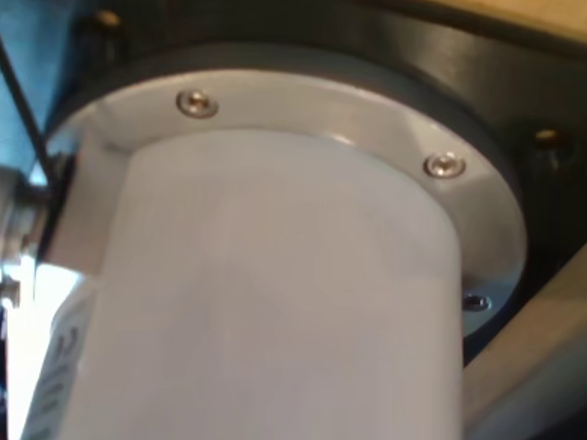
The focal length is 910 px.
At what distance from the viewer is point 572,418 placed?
316mm

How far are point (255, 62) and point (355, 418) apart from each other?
7.1cm

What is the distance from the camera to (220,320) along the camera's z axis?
160mm

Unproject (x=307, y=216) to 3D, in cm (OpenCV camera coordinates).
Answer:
(0.3, -0.1, 17.6)

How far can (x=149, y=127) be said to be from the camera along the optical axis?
0.195 meters

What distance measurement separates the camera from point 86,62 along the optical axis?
19.7 cm

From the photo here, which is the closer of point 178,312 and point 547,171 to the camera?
point 178,312

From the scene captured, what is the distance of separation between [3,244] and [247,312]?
6.0 centimetres

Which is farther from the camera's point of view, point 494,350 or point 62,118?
point 494,350

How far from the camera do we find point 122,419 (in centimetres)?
15.1

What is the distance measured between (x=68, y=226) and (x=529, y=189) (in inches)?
4.17

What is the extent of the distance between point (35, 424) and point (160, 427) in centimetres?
2.9

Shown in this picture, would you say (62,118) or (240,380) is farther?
(62,118)

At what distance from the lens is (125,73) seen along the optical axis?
7.35 inches

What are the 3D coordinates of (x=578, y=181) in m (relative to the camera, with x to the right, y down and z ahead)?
(0.065, -0.009, 0.213)

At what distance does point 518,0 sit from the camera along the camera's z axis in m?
0.182

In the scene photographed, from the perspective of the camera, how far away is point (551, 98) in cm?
19.4

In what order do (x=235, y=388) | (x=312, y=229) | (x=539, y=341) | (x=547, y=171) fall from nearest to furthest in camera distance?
1. (x=235, y=388)
2. (x=312, y=229)
3. (x=547, y=171)
4. (x=539, y=341)

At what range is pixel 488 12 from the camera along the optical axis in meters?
0.185

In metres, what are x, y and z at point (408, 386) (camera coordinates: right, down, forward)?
(0.021, 0.031, 0.168)

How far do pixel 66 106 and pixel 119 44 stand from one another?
0.017 meters

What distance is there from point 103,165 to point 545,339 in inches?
6.03

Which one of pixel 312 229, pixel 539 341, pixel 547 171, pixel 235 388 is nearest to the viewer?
pixel 235 388
